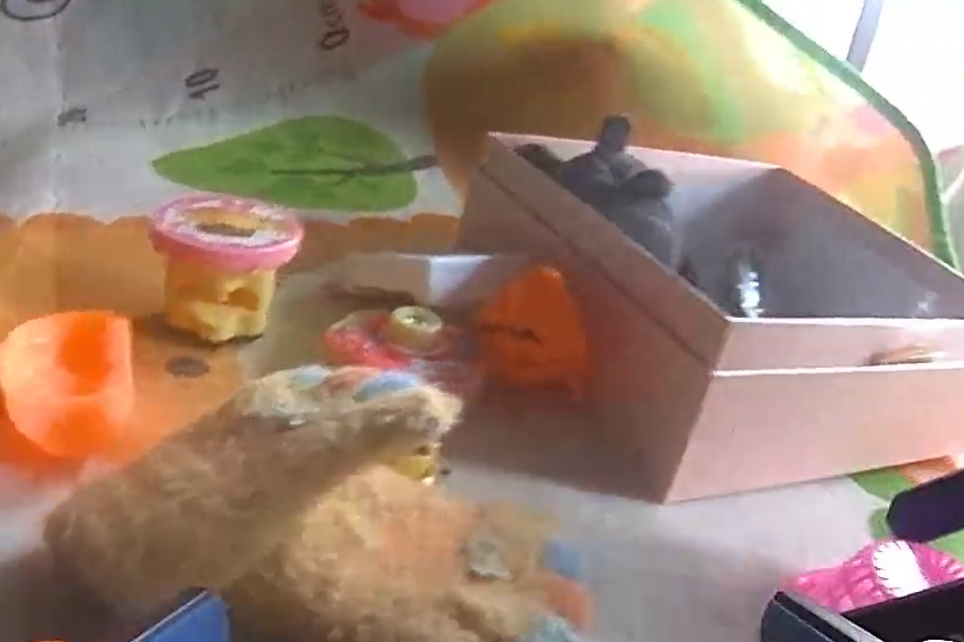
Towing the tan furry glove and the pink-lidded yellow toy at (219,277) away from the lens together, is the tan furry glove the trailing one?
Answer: yes
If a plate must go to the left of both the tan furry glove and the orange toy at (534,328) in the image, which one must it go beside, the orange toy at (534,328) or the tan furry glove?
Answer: the tan furry glove
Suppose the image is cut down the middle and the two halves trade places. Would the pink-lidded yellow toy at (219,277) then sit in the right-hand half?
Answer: yes
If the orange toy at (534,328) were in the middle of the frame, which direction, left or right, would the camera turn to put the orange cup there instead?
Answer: left
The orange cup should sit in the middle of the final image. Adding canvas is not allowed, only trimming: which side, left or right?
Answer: right
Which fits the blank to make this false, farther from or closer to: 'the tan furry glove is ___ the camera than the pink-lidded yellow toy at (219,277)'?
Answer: farther from
